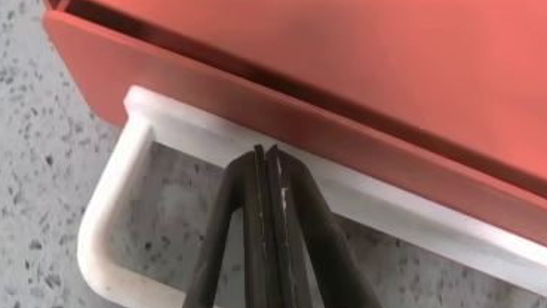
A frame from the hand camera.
Q: What depth would a depth sensor at the camera report for point (9, 85) in cm?
A: 17.4 cm
Q: What depth would a depth sensor at the camera report for point (214, 108) in cm?
A: 12.7 cm
Q: What depth would a depth sensor at the camera report for the drawer at (424, 36) in cm?
A: 12.2 cm
Q: What depth would a depth sensor at the camera report for point (70, 12) in cm?
A: 10.9 cm
Q: What depth would a depth sensor at the camera report for point (510, 37) in cm?
A: 12.7 cm
